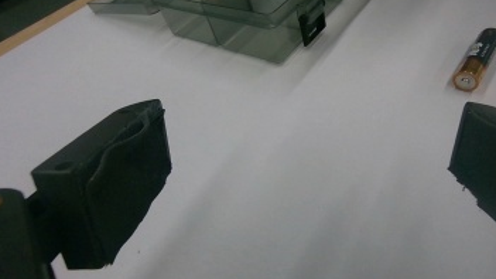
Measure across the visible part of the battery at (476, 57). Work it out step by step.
Physical span ≈ 1.3 cm
Endpoints: (467, 53), (488, 64)
Apparent span = √((488 − 467)² + (64 − 53)²) = 24 px
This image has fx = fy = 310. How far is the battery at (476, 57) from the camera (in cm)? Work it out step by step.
Depth = focal length × physical span / apparent span = 310 × 1.3 / 24 = 16.8 cm
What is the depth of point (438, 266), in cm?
12.3
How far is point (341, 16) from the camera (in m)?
0.261
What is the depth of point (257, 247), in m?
0.142
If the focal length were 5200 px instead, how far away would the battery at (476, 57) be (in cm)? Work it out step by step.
Depth = focal length × physical span / apparent span = 5200 × 1.3 / 24 = 281.7 cm
